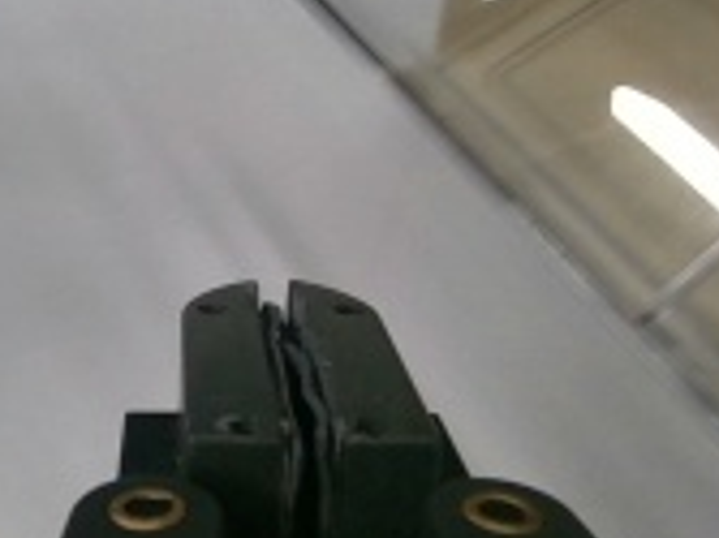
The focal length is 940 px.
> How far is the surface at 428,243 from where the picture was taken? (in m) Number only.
0.292
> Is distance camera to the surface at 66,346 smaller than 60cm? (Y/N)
Y
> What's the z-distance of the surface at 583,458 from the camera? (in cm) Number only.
25.6
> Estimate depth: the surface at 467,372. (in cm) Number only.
27.1
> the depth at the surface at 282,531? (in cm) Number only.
7.8
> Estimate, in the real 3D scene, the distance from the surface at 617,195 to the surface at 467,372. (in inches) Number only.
2.7
